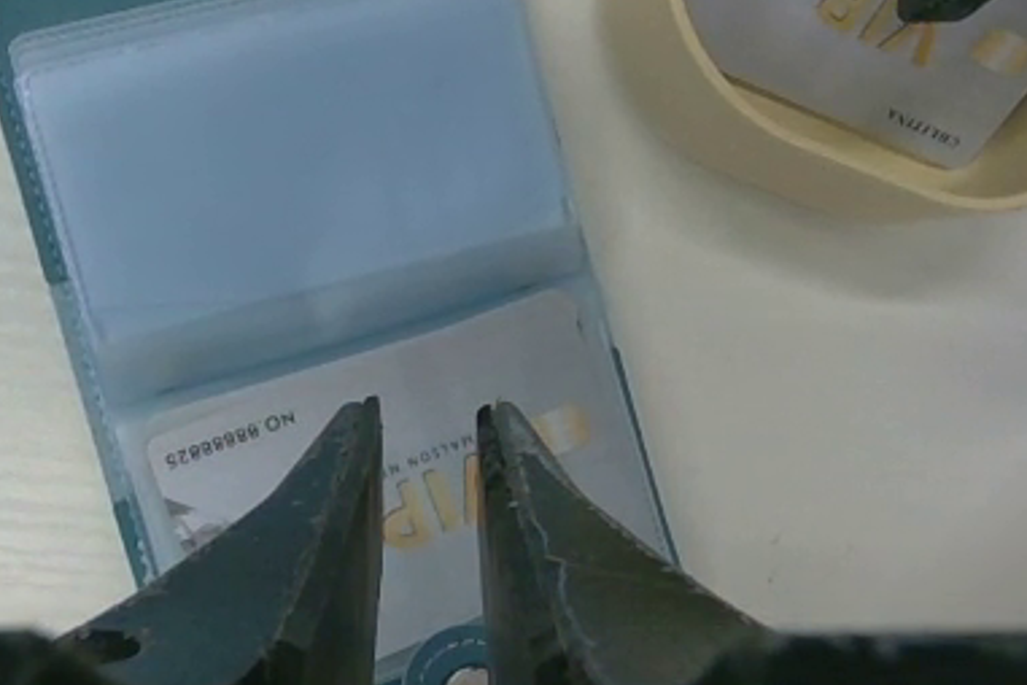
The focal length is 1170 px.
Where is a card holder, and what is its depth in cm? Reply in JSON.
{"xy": [265, 74], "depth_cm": 21.7}
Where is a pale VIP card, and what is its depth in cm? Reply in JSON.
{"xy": [518, 354], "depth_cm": 22.7}
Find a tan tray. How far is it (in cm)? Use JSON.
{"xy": [766, 141], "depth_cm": 20.9}
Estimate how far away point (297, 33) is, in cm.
21.9
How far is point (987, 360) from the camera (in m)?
0.26
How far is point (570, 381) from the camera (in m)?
0.23
